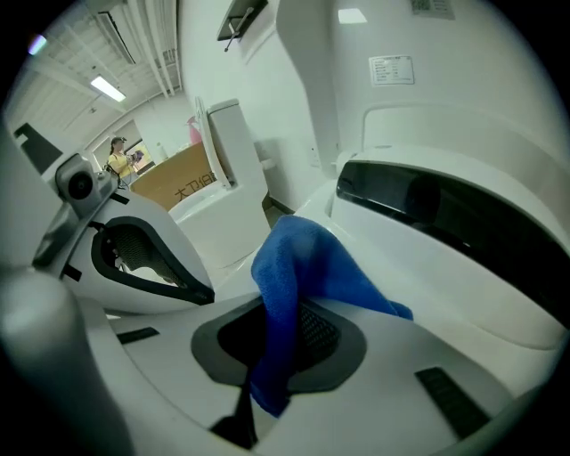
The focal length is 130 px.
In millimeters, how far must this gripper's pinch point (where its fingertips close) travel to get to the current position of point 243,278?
42

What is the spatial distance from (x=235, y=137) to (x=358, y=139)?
47.9 cm

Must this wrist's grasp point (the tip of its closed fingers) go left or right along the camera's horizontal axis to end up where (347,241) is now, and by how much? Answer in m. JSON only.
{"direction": "right", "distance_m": 0.065}

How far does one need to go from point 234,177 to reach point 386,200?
561 millimetres

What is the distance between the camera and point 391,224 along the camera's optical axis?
8.5cm

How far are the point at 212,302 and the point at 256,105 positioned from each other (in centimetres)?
80.0

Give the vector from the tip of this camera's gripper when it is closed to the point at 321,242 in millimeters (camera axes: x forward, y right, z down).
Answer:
(1, 39, -40)

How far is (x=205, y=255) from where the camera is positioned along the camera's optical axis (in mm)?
657

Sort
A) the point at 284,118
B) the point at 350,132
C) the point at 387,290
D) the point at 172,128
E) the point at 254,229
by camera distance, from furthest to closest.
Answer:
the point at 172,128
the point at 254,229
the point at 284,118
the point at 350,132
the point at 387,290

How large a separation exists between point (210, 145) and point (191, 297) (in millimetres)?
537

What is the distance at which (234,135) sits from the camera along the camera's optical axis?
0.446 metres

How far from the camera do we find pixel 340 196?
121 mm

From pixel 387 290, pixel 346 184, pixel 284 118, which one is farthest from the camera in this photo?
pixel 284 118

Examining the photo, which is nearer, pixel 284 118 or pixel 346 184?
pixel 346 184

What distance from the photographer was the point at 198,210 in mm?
515

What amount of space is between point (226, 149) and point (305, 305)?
22.26 inches

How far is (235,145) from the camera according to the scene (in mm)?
467

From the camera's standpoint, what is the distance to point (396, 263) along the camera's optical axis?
8.2 centimetres

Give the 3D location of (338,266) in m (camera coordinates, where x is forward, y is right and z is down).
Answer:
(0.104, 0.046, 0.033)

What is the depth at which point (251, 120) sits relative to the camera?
0.649 metres

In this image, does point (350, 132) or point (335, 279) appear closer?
point (335, 279)

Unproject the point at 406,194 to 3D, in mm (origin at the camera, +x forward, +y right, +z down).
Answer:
(77, 91, -24)

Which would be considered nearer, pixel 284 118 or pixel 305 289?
pixel 305 289

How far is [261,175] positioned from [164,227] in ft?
1.822

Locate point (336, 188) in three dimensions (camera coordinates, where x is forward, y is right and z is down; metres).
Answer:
(0.125, 0.052, -0.038)

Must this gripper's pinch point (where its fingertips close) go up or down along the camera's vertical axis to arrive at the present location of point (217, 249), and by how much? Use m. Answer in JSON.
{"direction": "down", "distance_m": 0.070}

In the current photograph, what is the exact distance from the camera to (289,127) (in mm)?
460
